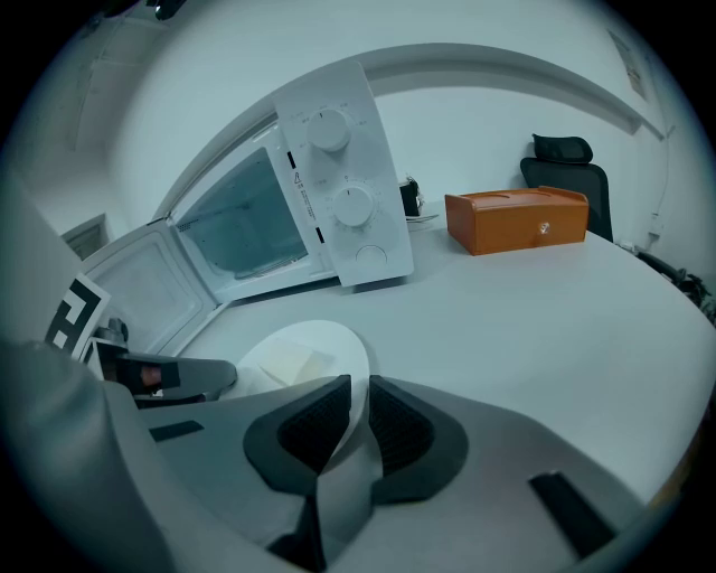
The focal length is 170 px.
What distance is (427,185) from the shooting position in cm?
73.9

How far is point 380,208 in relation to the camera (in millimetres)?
161

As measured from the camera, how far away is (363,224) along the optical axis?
173mm

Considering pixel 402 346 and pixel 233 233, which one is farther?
pixel 233 233

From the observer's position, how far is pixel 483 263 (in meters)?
0.20

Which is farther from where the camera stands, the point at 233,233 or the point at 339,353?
the point at 233,233

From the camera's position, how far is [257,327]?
23.8cm

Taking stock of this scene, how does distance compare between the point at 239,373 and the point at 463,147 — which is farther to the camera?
the point at 463,147

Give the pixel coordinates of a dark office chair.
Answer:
(564,163)

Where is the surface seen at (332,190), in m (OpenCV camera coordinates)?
(-0.026, -0.102, 0.158)

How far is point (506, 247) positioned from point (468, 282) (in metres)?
0.11

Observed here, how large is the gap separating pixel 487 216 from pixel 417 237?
0.554 feet

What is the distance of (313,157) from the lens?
0.14 meters

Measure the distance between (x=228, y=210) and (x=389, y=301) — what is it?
49.8cm

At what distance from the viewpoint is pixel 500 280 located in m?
0.17

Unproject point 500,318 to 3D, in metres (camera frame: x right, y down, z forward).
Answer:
(0.131, 0.026, 0.129)

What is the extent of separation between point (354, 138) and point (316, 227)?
119 mm

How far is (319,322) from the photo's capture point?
0.16 metres
